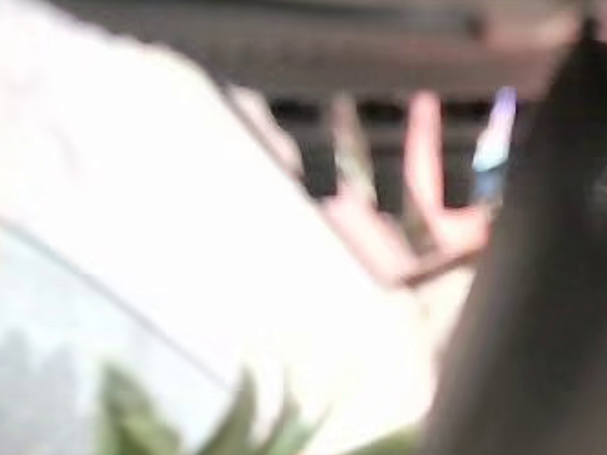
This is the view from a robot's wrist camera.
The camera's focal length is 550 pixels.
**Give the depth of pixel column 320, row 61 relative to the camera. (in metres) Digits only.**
0.068

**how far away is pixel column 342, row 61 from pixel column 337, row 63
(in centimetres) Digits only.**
0.1

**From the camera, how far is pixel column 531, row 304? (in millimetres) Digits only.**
61

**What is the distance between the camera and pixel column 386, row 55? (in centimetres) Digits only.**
6.4

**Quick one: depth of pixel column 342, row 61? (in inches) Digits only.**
2.6

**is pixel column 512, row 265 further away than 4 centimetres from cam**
yes

